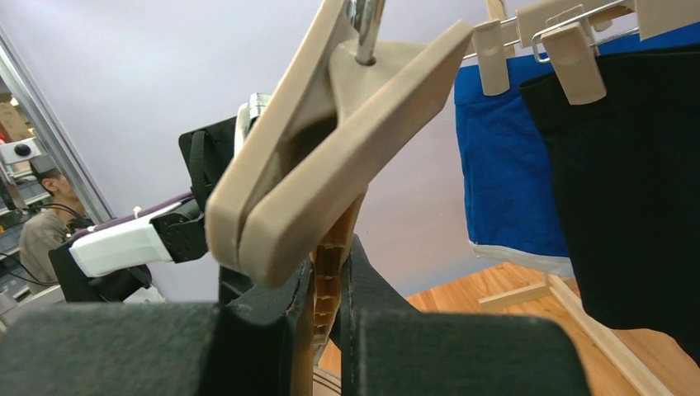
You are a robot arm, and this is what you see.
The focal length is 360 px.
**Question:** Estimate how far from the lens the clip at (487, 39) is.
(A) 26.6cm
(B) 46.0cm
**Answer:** (A) 26.6cm

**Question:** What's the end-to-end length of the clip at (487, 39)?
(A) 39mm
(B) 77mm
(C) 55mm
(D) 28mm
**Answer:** (C) 55mm

